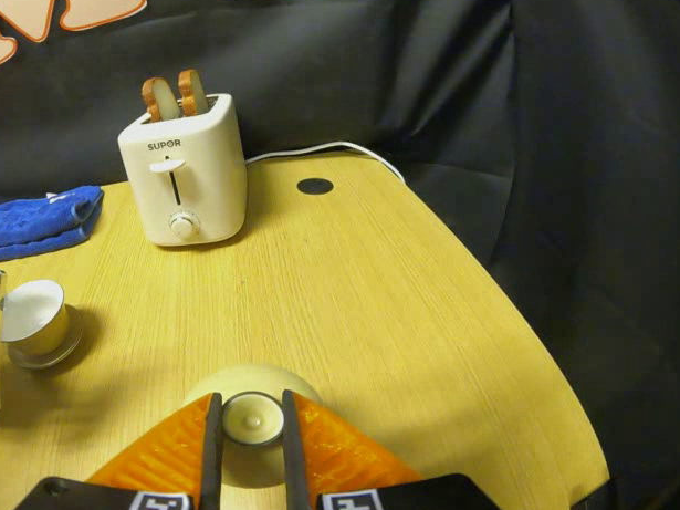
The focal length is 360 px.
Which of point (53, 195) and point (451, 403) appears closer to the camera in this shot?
point (451, 403)

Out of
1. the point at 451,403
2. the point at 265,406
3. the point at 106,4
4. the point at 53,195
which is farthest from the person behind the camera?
the point at 53,195

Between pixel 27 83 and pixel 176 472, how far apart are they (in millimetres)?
756

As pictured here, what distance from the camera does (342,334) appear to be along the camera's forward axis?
0.311 metres

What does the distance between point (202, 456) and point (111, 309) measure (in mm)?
309

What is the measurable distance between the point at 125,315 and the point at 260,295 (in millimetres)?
146

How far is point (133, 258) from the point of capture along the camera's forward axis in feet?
1.298

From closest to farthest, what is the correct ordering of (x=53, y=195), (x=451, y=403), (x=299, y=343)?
1. (x=451, y=403)
2. (x=299, y=343)
3. (x=53, y=195)

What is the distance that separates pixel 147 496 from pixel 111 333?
0.297 metres

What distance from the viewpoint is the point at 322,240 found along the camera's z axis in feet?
1.411

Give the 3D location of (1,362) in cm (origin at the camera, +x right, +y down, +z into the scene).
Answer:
(-34.5, 13.7, 22.9)

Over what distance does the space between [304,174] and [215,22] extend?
0.339m

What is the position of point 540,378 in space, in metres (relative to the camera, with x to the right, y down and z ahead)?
(0.189, 0.122, 0.267)

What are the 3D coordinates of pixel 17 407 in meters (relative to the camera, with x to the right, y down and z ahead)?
(-0.282, 0.168, 0.194)

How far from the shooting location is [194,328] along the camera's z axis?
310 mm

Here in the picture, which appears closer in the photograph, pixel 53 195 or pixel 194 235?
pixel 194 235

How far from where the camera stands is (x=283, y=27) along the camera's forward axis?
46.4 centimetres

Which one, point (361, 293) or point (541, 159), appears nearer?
point (361, 293)

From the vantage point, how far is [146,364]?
26.8 centimetres

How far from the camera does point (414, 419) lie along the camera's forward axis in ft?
0.790

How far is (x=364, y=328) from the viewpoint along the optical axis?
0.319 m

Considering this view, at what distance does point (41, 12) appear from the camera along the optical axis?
297 mm

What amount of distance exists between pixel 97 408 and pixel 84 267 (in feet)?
0.804
